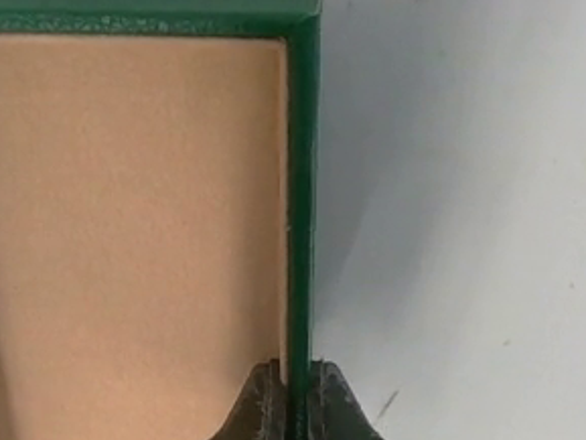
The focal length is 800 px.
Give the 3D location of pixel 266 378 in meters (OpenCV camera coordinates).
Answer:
(-0.004, 0.026, 0.127)

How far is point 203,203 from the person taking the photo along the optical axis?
13.9 cm

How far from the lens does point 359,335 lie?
16.4 cm

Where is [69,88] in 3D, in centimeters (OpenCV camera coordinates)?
(-3.6, -2.1, 13.2)

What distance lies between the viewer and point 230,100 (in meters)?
0.131

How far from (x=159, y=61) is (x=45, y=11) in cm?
2.2

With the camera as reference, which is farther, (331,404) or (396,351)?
(396,351)

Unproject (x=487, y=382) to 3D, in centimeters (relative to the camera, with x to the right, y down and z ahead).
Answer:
(4.2, 3.5, 16.8)

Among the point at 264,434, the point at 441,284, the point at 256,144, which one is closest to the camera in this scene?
the point at 264,434

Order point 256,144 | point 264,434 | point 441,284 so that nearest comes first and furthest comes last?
point 264,434
point 256,144
point 441,284

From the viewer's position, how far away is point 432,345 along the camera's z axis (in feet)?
0.539

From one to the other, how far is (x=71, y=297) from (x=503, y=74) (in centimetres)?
8.8

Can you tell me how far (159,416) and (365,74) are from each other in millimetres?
78

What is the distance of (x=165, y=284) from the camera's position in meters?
0.146

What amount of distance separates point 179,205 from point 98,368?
0.128 ft

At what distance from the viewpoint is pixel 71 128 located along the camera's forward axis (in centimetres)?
13.5

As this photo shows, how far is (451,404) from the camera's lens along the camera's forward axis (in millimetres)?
171

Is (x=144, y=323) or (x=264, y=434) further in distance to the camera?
(x=144, y=323)

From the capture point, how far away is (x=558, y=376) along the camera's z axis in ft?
0.549

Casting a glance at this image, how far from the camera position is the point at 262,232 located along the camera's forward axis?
14.0cm

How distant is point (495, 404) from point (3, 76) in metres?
0.118

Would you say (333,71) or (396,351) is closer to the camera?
(333,71)
